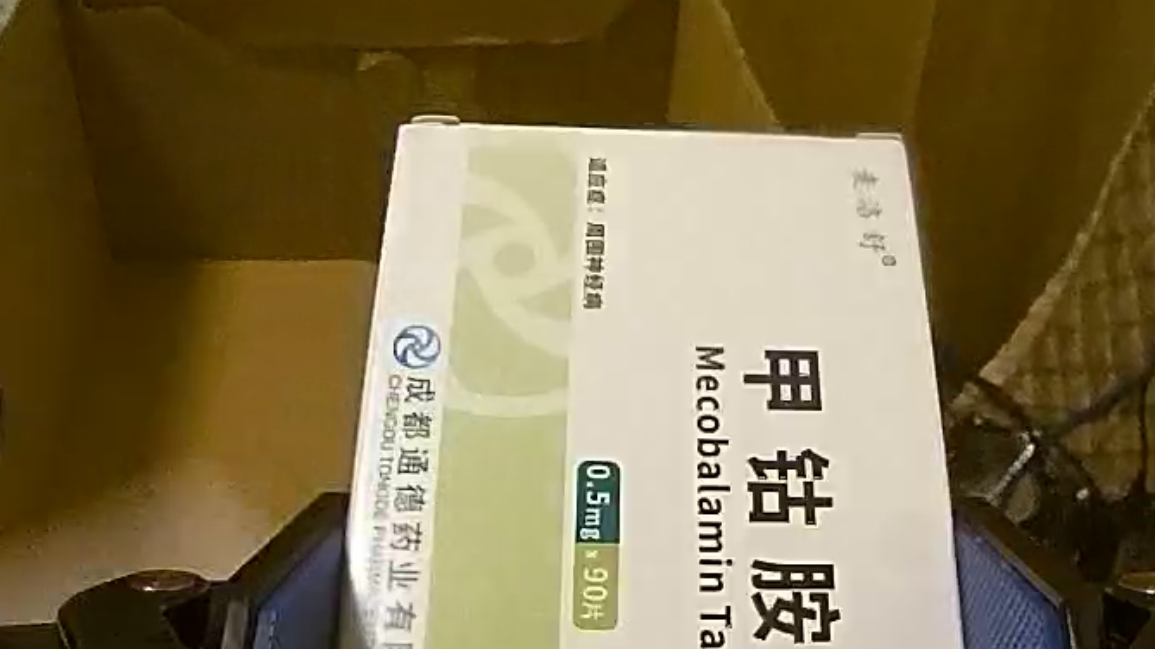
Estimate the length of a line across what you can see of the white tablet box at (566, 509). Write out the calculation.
Physical size ≈ 6.3 cm
Opposite edges: (351, 501), (955, 525)
Apparent size = √((955 − 351)² + (525 − 501)²) = 604 px
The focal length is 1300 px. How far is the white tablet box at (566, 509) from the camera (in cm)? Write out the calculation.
Depth = focal length × physical size / apparent size = 1300 × 6.3 / 604 = 13.6 cm
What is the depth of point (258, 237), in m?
0.456
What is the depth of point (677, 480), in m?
0.133
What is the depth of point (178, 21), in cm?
40.0
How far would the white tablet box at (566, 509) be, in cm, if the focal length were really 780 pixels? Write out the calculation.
Depth = focal length × physical size / apparent size = 780 × 6.3 / 604 = 8.1 cm
